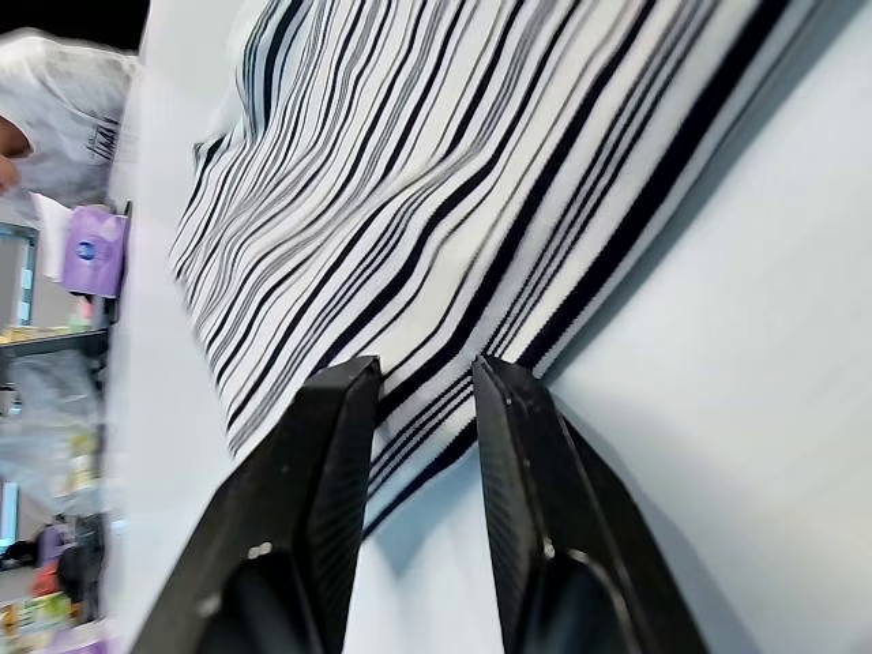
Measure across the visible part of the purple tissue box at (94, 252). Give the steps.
Real span ≈ 12.4 cm
Endpoints: (88, 293), (102, 207)
Span in the image = √((102 − 88)² + (293 − 207)²) = 87 px
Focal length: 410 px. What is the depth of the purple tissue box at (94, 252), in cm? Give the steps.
Distance = focal length × real span ÷ span in the image = 410 × 12.4 ÷ 87 = 58.4 cm
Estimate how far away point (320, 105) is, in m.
0.175
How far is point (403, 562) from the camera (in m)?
0.112
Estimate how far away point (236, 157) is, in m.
0.237
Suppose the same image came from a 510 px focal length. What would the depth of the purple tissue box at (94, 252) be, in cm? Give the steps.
Distance = focal length × real span ÷ span in the image = 510 × 12.4 ÷ 87 = 72.7 cm
